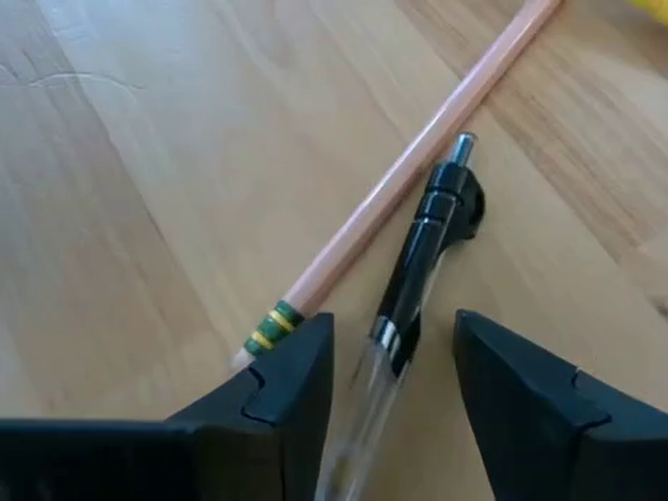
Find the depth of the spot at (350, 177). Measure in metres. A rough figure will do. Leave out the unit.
0.13

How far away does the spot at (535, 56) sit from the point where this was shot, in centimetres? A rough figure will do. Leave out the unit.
14

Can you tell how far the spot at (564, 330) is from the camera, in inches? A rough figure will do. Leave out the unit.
4

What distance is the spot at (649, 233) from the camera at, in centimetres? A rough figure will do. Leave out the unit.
12

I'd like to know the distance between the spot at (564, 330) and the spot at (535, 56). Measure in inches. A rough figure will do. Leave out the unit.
3

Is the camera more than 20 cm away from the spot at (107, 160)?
No

